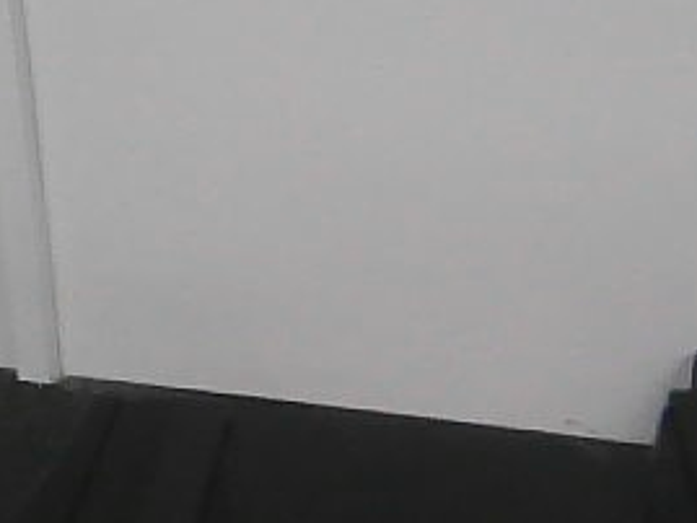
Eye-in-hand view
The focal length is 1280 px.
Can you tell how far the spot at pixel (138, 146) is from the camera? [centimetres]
The camera is 82.0 centimetres from the spot at pixel (138, 146).

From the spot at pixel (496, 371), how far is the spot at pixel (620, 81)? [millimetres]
Approximately 204 millimetres.

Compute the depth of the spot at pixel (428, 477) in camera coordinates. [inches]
30.1 inches, roughly.

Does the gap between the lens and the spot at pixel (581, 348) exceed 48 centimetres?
yes

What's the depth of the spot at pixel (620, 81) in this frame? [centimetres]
I'd estimate 70.7 centimetres.

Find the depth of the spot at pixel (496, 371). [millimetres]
About 803 millimetres from the camera.

